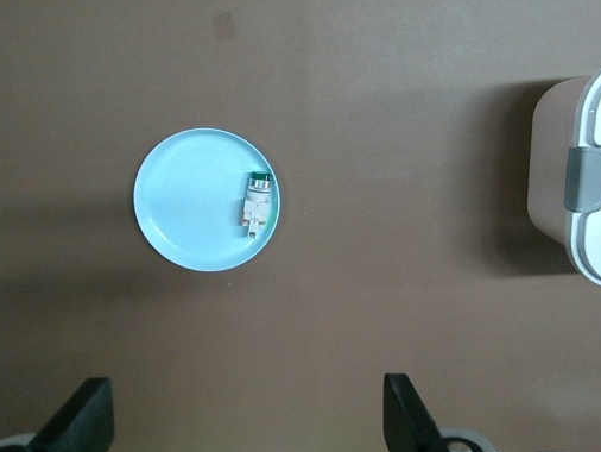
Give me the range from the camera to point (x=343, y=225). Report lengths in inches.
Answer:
Maybe 24.2 inches.
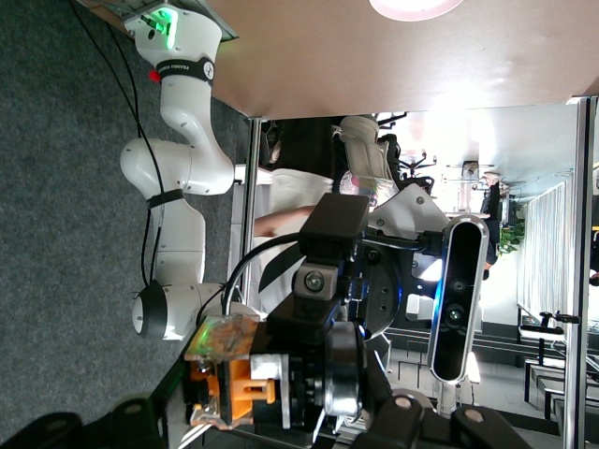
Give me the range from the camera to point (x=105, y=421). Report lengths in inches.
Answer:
Maybe 4.4 inches.
